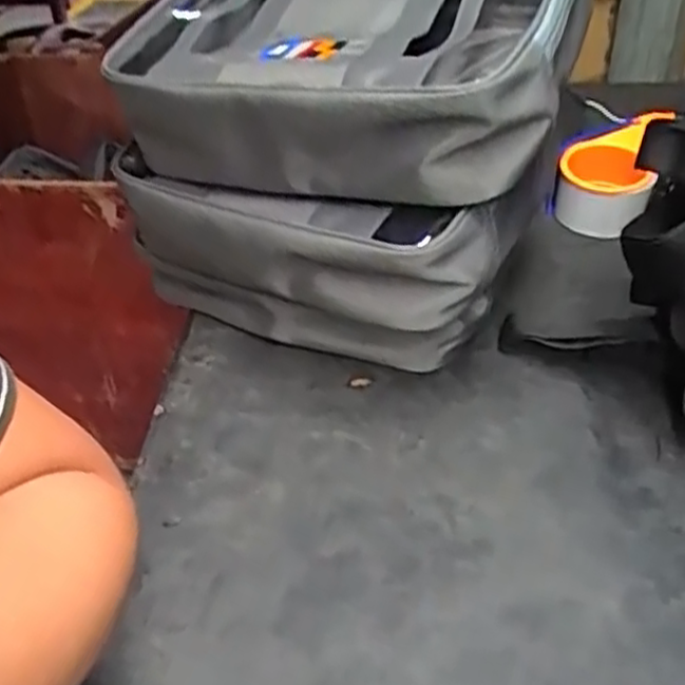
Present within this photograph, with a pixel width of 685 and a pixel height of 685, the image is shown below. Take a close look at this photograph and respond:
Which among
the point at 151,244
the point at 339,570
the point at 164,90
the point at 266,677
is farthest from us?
the point at 151,244

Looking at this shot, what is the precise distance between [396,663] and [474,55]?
1.071 ft

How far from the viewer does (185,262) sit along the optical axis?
0.551 m

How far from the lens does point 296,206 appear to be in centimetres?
48.1

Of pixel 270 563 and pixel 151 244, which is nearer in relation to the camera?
pixel 270 563

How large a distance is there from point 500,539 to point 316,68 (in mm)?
283

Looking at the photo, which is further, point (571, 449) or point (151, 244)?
point (151, 244)

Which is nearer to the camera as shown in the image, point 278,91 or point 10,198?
point 278,91

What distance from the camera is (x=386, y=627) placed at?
0.386m

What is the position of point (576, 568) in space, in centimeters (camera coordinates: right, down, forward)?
(12.6, 12.2, 41.4)

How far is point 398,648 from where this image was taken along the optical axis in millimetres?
377

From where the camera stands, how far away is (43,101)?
173.7 centimetres

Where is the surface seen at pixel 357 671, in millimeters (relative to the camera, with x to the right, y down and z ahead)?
(7, 157, 368)

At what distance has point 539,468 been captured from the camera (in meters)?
0.468

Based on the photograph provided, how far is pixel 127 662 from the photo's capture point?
377 millimetres

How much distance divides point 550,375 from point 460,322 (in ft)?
0.243

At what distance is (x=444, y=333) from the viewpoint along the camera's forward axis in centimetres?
52.9

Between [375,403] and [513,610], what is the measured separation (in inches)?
6.78

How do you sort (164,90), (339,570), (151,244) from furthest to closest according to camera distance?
(151,244)
(164,90)
(339,570)

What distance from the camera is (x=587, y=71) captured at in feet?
4.496

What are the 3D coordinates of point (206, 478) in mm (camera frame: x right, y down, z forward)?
(-82, 82, 469)

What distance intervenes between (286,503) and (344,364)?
13.1cm

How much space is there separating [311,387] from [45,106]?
147.5cm
